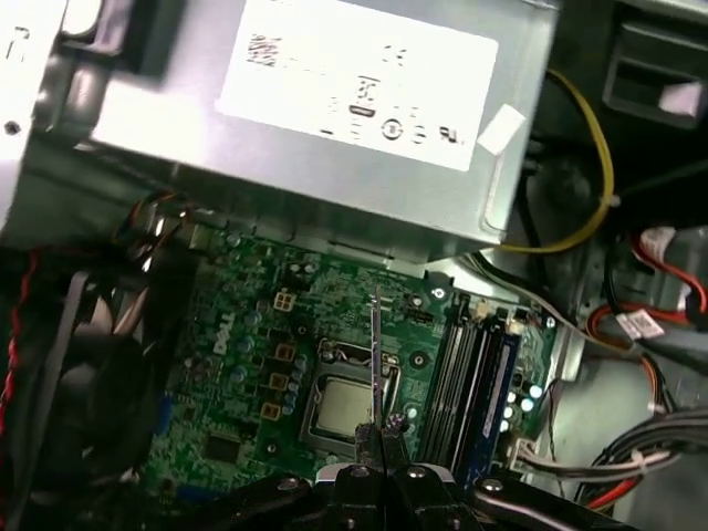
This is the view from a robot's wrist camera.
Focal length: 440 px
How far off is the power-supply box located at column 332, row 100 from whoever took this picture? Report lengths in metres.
Depth: 0.134 m.
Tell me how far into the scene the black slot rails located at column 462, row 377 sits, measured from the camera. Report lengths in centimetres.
27.0 cm, roughly.
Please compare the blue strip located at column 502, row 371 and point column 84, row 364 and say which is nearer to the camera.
Point column 84, row 364 is closer to the camera.
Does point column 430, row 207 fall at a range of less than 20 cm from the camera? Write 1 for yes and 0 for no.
1
